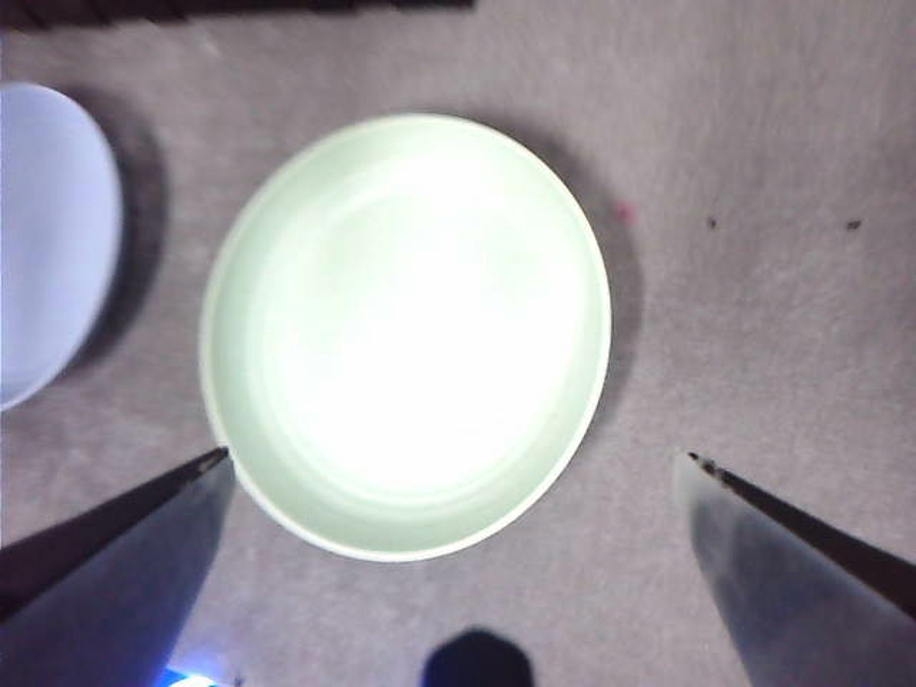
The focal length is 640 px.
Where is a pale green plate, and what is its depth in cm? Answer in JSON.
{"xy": [405, 337], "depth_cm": 31.5}
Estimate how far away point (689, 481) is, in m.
0.130
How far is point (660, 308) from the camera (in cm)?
27.9
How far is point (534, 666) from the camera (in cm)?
27.9
